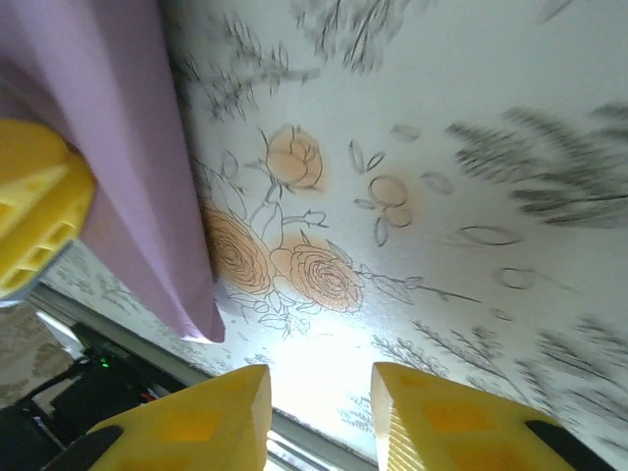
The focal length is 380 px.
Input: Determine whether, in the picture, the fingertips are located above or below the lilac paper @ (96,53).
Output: below
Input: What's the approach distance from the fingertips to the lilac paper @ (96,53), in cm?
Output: 2.1 cm
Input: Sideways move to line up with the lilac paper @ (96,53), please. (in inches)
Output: 1.9 in left
